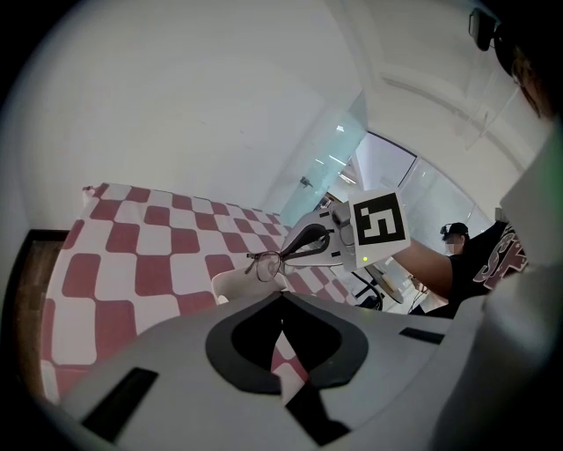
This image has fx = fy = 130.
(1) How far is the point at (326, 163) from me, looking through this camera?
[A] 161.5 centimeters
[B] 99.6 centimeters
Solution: [A]
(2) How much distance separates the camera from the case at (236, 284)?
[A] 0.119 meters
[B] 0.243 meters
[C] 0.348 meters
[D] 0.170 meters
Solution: [B]
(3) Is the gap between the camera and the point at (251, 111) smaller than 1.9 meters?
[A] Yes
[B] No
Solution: [A]
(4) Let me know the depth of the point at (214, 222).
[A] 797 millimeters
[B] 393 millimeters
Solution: [B]
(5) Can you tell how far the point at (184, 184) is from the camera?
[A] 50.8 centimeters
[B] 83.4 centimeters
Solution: [B]
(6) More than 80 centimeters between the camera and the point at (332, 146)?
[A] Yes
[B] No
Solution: [A]
